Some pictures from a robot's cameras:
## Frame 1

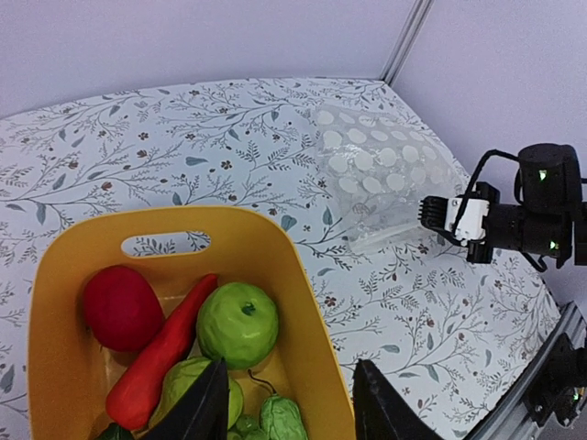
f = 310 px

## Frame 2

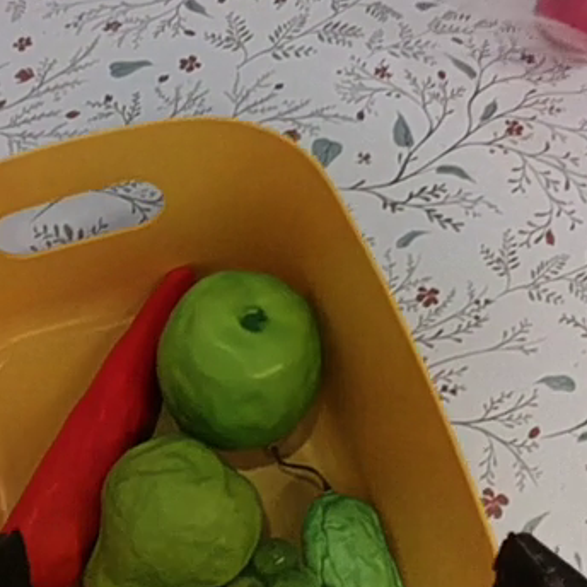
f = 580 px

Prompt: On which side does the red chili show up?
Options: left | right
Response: left

